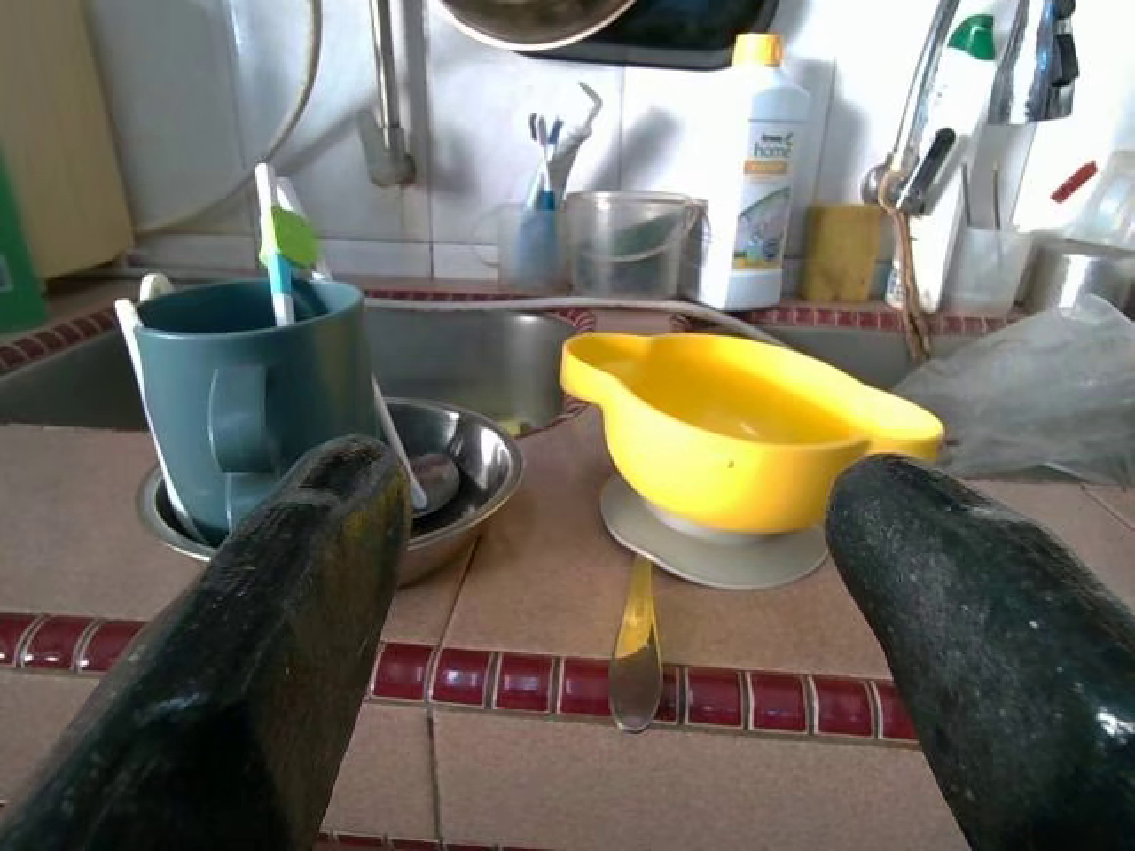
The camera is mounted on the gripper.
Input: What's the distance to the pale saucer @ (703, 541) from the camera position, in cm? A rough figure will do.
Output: The camera is separated from the pale saucer @ (703, 541) by 27 centimeters.
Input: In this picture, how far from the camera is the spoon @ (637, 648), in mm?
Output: From the viewpoint of this photo, the spoon @ (637, 648) is 230 millimeters away.
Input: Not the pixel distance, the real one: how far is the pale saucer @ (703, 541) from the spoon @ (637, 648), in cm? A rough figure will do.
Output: The real-world distance between the pale saucer @ (703, 541) and the spoon @ (637, 648) is approximately 6 centimeters.
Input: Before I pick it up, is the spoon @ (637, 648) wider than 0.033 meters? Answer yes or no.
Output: No.
